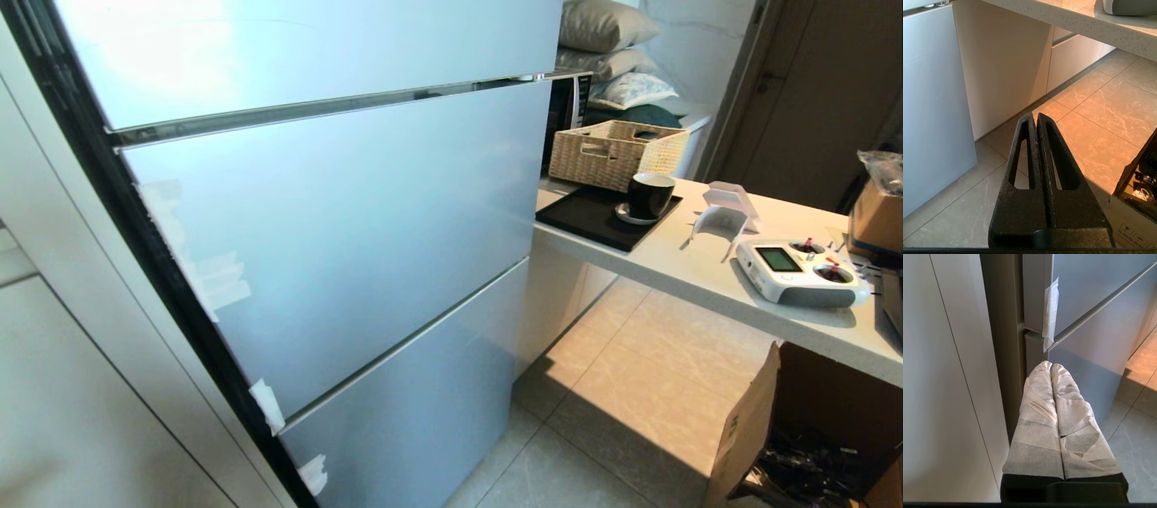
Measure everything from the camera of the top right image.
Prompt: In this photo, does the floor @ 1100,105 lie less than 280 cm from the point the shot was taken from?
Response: yes

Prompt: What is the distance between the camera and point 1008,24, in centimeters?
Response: about 94.4 cm

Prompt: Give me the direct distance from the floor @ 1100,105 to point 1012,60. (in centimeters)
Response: about 78.2 cm

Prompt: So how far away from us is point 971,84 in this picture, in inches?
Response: about 37.3 in

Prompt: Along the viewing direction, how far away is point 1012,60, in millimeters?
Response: about 1074 mm

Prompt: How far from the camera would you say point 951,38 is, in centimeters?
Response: about 69.3 cm

